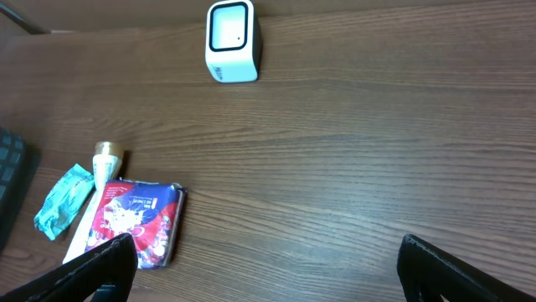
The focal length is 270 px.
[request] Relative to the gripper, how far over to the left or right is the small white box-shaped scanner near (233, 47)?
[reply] Estimate: 5.8 centimetres to the left.
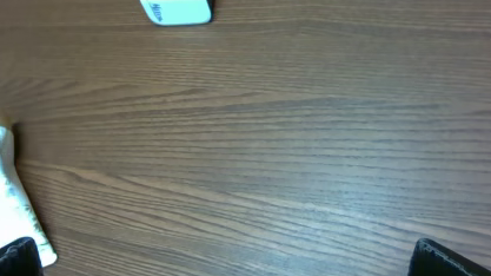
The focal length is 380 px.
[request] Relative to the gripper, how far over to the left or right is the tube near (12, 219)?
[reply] Estimate: 24.5 centimetres to the left.
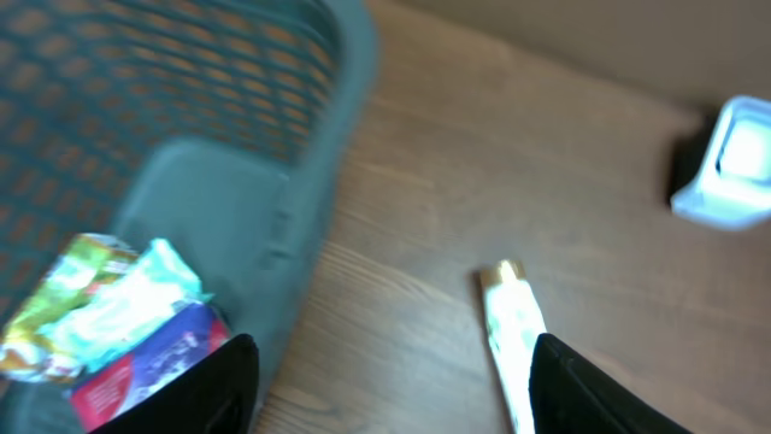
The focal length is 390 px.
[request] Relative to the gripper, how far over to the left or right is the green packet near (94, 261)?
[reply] Estimate: 27.8 centimetres to the left.
